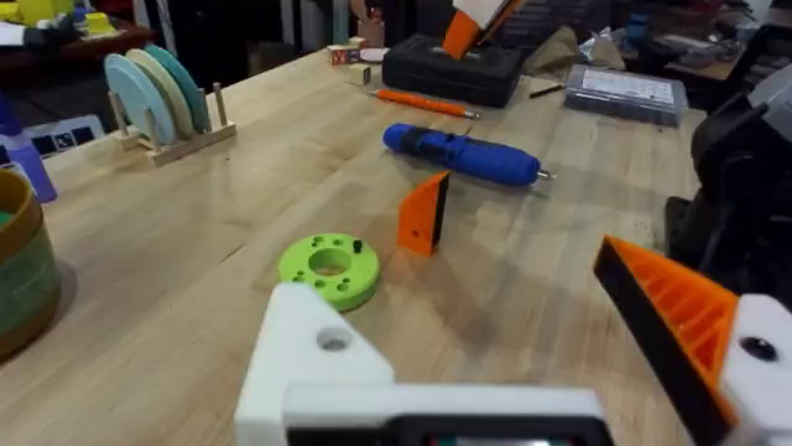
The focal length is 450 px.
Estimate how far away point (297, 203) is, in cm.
50.8
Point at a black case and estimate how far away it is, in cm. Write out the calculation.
Position in the image: (477, 79)
Edges: (384, 58), (517, 80)
Size in the image = √((517 − 384)² + (80 − 58)²) = 135 px
True size ≈ 23.7 cm
Depth = focal length × true size / size in the image = 450 × 23.7 / 135 = 79.0 cm
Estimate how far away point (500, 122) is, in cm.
73.4
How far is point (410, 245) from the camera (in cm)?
45.0
